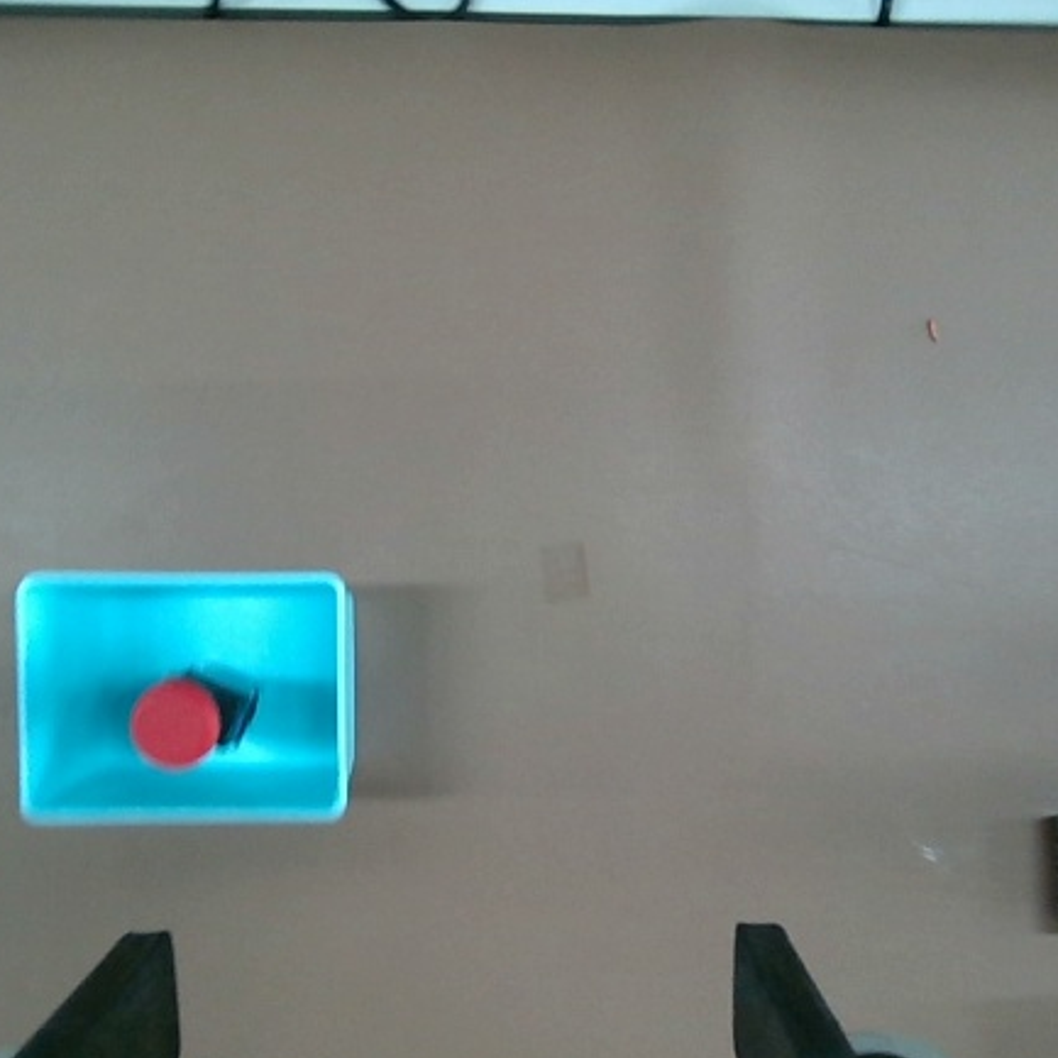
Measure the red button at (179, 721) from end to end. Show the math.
True size ~ 3.9 cm
Edge pixels: (134, 744), (215, 704)
Size in the image = sqrt((215 - 134)**2 + (744 - 704)**2) = 90 px
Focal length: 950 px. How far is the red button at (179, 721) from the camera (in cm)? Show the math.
Depth = focal length * true size / size in the image = 950 * 3.9 / 90 = 41.2 cm
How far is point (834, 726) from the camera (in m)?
0.496
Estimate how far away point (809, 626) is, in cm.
49.5
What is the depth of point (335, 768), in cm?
47.5
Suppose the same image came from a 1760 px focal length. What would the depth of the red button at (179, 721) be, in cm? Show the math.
Depth = focal length * true size / size in the image = 1760 * 3.9 / 90 = 76.3 cm
